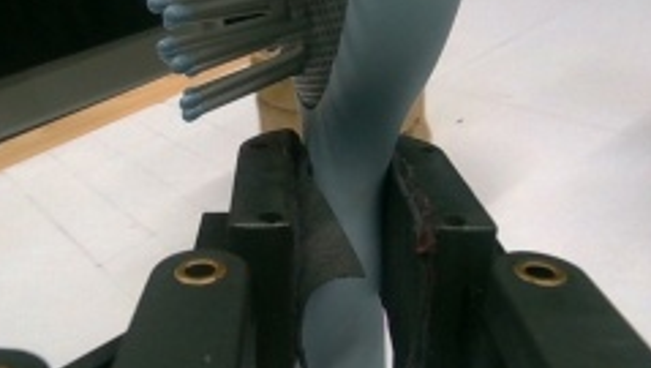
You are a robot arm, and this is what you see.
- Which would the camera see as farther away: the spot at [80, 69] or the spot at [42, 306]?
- The spot at [80, 69]
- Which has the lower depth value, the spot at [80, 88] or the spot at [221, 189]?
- The spot at [221, 189]
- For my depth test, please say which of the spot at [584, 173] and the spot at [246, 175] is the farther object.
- The spot at [584, 173]
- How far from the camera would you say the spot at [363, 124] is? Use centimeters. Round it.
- 10 cm
